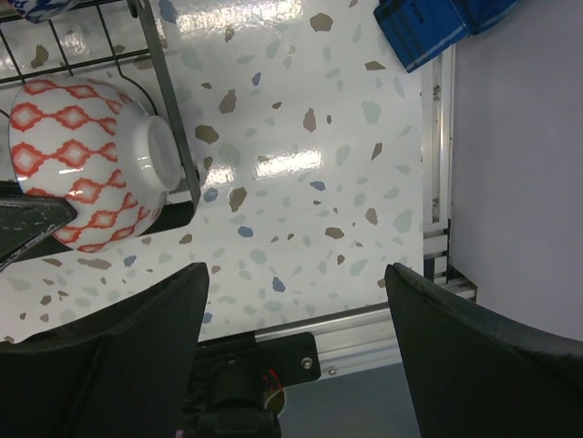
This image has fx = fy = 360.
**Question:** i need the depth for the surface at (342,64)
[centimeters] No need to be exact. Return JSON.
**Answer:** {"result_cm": 31}

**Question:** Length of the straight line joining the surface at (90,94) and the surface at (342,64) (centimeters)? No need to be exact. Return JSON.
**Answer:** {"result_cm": 20}

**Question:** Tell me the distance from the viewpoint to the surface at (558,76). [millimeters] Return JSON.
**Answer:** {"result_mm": 252}

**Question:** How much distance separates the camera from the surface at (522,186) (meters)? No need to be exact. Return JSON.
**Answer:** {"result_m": 0.31}

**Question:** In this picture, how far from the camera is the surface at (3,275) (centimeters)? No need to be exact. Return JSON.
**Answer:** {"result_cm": 35}

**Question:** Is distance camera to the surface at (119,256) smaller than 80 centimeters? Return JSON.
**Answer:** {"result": true}

